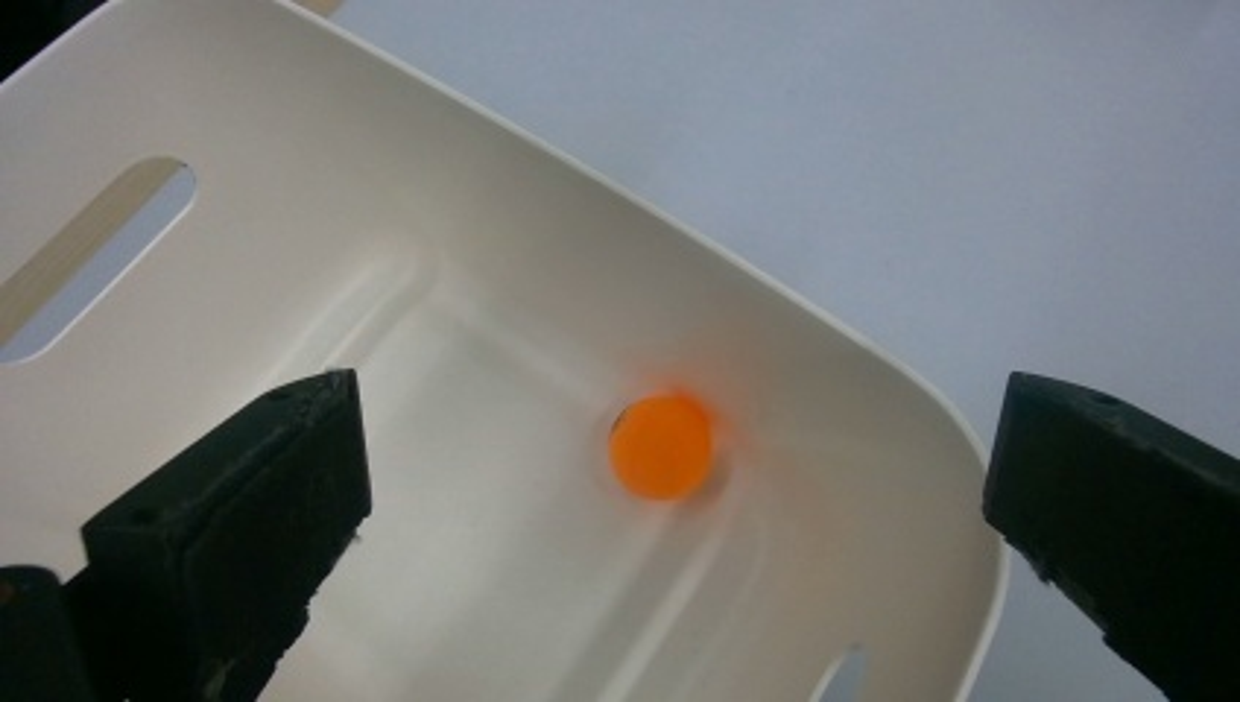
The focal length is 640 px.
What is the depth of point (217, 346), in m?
0.261
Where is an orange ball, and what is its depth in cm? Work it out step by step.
Location: (662, 446)
Opposite edges: (609, 447), (712, 447)
Apparent size = 712 - 609 = 103 px
Physical size: about 4.0 cm
Depth = focal length * physical size / apparent size = 640 * 4.0 / 103 = 24.9 cm
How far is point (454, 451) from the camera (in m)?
0.278
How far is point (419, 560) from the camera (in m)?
0.266
